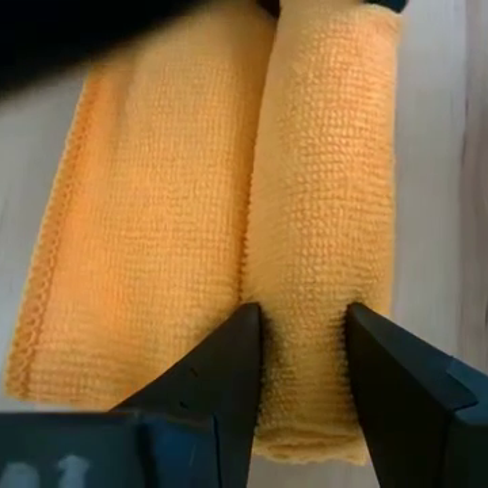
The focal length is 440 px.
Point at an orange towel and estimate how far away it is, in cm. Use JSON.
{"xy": [197, 224], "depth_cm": 11.2}
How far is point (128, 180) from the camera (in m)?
0.12
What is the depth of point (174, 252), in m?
0.11
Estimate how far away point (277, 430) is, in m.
0.10
